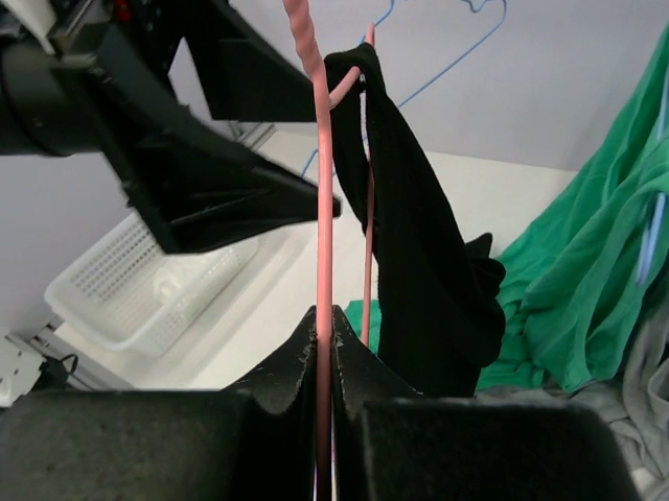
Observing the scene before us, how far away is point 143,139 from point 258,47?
96 mm

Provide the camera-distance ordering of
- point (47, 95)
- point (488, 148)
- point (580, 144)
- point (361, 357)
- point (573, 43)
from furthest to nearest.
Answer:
point (488, 148), point (580, 144), point (573, 43), point (47, 95), point (361, 357)

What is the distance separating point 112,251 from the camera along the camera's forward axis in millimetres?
781

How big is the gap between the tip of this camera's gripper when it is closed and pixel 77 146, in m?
0.130

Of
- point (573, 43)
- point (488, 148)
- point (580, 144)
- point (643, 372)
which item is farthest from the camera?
point (488, 148)

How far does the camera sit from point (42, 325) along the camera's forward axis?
846mm

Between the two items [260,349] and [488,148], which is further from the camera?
[488,148]

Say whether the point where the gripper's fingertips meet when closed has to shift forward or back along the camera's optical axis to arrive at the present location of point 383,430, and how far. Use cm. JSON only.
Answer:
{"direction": "back", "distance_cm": 11.6}

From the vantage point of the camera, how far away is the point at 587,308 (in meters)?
0.361

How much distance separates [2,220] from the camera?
748 mm

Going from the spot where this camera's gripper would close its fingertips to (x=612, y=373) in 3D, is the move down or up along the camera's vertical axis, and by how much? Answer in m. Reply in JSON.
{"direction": "down", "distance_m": 0.104}

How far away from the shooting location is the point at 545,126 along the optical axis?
0.736m

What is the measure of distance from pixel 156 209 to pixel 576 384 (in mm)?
458

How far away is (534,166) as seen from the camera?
0.801 meters

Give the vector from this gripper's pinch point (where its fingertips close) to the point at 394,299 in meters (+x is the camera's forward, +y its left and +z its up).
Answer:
(0.066, -0.035, -0.003)

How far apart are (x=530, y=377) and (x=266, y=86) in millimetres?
466

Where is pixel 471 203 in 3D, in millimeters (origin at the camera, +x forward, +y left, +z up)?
(771, -259, 96)

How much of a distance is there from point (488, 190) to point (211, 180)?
0.712 m

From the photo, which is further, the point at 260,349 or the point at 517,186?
the point at 517,186

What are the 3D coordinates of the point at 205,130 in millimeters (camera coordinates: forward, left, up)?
(153, 48, 46)

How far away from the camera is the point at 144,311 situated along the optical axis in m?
0.766

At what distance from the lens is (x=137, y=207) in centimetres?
15.9

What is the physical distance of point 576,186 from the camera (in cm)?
57.8

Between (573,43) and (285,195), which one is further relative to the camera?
(573,43)

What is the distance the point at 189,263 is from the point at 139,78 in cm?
63.6

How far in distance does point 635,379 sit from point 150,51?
1.696ft

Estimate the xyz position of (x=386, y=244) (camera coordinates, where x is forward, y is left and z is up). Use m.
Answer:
(0.209, -0.026, 0.005)
